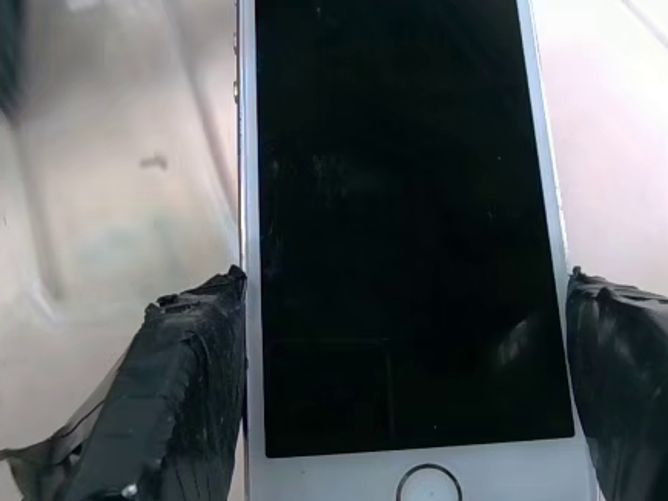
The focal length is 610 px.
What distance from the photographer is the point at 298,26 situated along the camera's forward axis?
0.358 feet

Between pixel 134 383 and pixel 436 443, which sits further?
pixel 436 443

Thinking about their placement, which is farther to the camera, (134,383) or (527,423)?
(527,423)

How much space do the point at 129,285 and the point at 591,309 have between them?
0.439 feet

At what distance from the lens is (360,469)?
90 mm

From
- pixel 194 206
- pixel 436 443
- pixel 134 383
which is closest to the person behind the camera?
pixel 134 383

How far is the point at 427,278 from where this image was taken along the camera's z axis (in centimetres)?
9.7

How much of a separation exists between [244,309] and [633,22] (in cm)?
23.0

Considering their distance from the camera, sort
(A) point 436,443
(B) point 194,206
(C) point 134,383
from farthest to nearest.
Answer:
(B) point 194,206 → (A) point 436,443 → (C) point 134,383

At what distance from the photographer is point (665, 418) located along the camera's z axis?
65 millimetres

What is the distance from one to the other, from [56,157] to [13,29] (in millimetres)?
42

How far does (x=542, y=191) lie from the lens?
103 mm

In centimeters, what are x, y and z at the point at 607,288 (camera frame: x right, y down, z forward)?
(3.9, 0.5, 8.5)

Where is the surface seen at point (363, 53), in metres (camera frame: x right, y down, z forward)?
(0.005, -0.035, 0.108)

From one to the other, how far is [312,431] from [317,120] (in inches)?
2.02

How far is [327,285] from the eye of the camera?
9.7cm

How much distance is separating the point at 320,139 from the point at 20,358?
0.378 ft

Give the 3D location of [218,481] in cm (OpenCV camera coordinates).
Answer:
(-1.4, 2.9, 7.6)

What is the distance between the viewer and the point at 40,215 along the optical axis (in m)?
0.183

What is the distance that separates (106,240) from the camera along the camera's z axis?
18.3 centimetres

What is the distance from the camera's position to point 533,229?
0.100 metres

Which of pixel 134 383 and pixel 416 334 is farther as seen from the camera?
pixel 416 334
